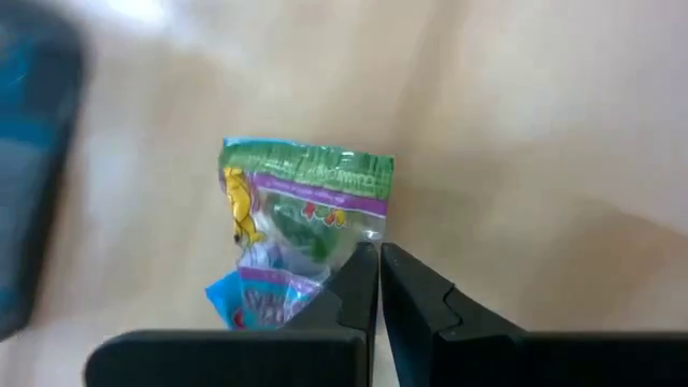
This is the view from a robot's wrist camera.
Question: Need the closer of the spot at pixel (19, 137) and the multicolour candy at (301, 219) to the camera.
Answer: multicolour candy at (301, 219)

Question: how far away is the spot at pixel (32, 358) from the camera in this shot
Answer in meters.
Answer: 0.192

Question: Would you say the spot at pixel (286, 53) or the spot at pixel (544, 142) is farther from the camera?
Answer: spot at pixel (286, 53)

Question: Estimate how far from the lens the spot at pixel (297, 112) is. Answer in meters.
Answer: 0.127

